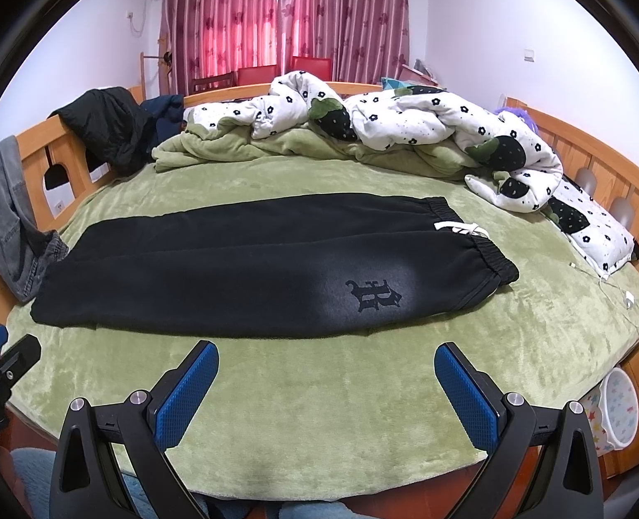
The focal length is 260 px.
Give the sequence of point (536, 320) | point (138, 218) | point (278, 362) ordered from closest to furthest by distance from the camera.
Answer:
1. point (278, 362)
2. point (536, 320)
3. point (138, 218)

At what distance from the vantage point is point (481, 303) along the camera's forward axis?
0.327m

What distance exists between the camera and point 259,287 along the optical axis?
0.323 m

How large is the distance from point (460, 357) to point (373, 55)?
267.5 centimetres

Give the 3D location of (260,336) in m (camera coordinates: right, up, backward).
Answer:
(-0.070, -0.091, -0.289)

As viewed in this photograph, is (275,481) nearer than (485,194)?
Yes

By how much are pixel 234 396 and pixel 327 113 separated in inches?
30.72

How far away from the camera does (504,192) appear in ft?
1.898

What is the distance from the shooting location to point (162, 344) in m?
0.271

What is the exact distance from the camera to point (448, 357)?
89mm

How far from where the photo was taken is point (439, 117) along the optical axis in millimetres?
606

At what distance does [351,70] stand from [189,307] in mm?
2497

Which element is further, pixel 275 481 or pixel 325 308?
pixel 325 308

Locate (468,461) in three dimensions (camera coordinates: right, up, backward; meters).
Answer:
(0.158, -0.214, -0.171)

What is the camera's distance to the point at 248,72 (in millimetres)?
1741

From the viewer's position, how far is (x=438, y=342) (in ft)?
0.932

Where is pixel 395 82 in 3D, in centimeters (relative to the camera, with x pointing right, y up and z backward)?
(30.9, 74.0, -84.1)

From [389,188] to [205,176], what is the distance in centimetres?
54.4

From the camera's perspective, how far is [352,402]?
23.2 centimetres

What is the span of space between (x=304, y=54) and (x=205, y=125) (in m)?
1.709

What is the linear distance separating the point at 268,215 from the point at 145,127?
0.805m

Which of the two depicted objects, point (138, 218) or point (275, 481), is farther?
point (138, 218)

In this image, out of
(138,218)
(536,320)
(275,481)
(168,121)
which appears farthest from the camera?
(168,121)
